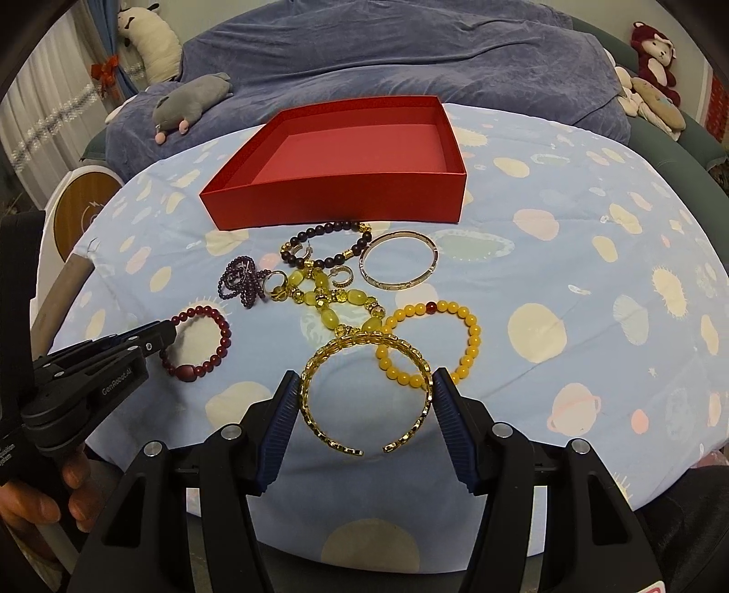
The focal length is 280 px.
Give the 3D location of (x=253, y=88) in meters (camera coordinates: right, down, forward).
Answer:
(-0.537, -1.041, 0.966)

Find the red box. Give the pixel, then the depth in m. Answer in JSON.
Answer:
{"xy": [346, 164], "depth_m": 0.302}

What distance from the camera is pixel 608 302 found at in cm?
16.6

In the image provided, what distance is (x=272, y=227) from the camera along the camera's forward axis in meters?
0.254

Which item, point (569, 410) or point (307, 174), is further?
point (307, 174)

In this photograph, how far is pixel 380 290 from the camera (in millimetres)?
200

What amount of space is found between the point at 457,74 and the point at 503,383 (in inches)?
43.71

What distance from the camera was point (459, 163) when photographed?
0.665 feet

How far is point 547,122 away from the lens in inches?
14.43

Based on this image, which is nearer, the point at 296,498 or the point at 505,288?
the point at 296,498

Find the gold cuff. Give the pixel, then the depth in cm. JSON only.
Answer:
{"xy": [365, 397], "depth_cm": 15.9}

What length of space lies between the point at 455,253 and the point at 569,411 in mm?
142

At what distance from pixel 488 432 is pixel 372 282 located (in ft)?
0.482

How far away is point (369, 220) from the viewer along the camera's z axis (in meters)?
0.237

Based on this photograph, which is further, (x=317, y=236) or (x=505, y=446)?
(x=317, y=236)

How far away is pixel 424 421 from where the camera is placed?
14.6cm

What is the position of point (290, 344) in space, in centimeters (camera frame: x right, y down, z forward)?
(-5.1, 2.5, 18.5)

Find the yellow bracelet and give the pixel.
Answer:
(428, 342)

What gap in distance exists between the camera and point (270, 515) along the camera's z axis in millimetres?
123

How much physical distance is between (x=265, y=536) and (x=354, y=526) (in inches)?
2.14
